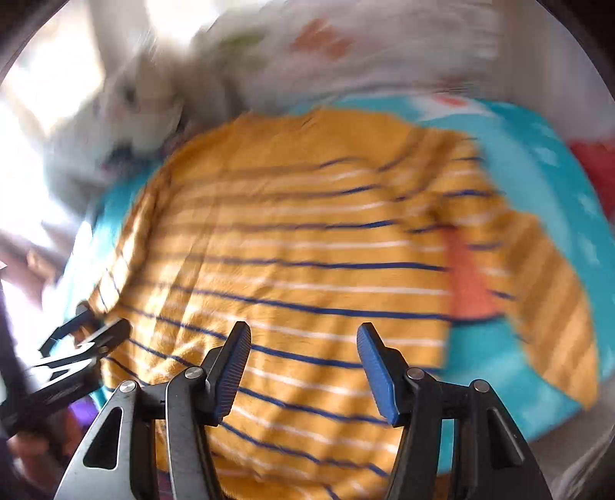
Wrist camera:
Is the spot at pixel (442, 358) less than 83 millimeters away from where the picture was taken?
Nope

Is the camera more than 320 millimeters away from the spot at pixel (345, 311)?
Nope

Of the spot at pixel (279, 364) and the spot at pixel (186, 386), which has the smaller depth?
The spot at pixel (186, 386)

